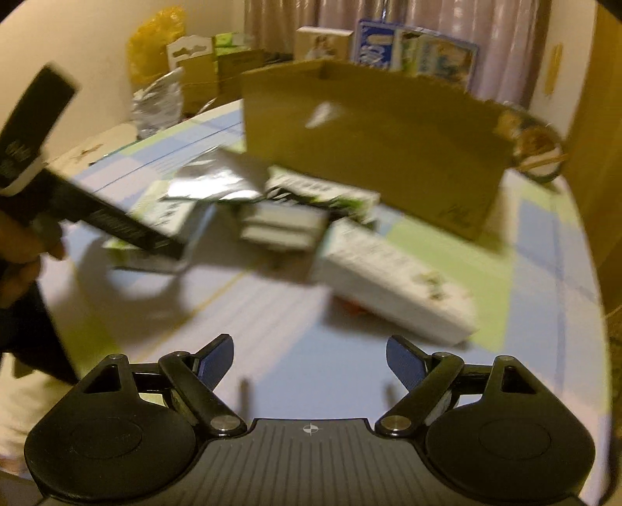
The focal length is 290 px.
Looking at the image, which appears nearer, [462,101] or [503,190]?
[462,101]

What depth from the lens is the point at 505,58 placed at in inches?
34.04

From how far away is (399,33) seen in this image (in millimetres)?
464

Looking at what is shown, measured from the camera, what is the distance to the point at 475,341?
0.690 feet

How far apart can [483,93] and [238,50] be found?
50.20 inches

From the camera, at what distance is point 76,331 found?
0.621ft

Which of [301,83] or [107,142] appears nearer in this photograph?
[301,83]

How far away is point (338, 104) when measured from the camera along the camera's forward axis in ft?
0.932

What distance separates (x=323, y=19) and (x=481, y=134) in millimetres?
1631

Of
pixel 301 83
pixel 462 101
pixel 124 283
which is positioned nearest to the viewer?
pixel 124 283

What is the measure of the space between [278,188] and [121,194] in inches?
9.48

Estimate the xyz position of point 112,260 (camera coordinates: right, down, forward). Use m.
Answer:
(-0.194, -0.010, 0.240)

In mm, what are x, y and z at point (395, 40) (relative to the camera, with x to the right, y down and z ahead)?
(190, -512, 481)

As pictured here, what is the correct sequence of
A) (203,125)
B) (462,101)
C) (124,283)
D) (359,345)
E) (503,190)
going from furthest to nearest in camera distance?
(203,125) > (503,190) > (462,101) > (124,283) > (359,345)

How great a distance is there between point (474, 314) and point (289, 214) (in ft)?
0.539

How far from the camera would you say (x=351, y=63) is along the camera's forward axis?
1.362 ft

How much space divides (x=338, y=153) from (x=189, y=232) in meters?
0.194

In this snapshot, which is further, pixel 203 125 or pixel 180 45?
pixel 180 45

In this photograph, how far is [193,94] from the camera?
1.111m

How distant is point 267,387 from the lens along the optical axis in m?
0.181

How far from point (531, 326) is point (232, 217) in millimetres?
308

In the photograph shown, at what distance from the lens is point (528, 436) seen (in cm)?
4.2

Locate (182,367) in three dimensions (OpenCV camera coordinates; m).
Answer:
(-0.040, 0.030, 0.082)
